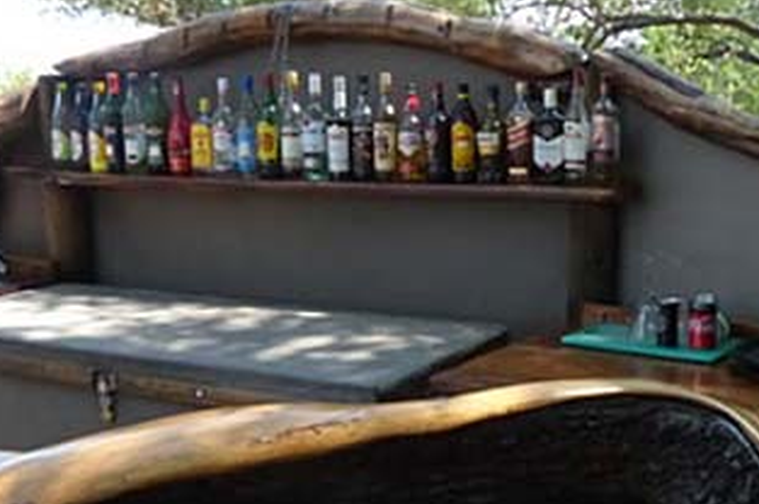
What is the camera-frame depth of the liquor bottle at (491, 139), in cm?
236.1
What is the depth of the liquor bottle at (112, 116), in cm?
285.0
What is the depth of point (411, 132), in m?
2.453
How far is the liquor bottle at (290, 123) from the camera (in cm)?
259.8
